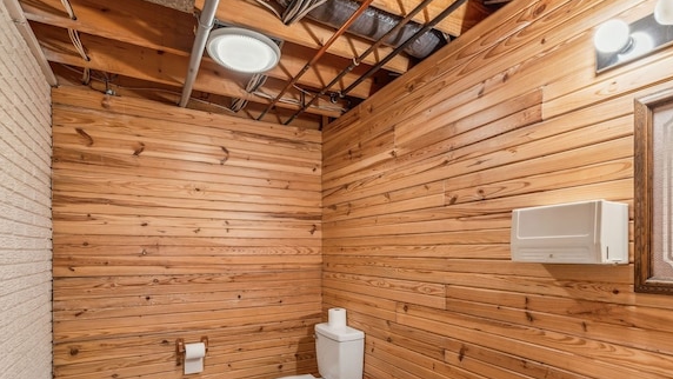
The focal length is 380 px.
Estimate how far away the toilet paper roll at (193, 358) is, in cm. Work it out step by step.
Opposite edges: (195, 342), (194, 374)
Physical size ≈ 23.3 cm
Apparent size = √((195 - 194)² + (374 - 342)²) = 32 px
Distance from the camera = focal length × physical size / apparent size = 380 × 23.3 / 32 = 276.7 cm
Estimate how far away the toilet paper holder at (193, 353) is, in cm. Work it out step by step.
Opposite edges: (202, 338), (202, 370)
Physical size ≈ 23.5 cm
Apparent size = 370 - 338 = 32 px
Distance from the camera = focal length × physical size / apparent size = 380 × 23.5 / 32 = 279.1 cm
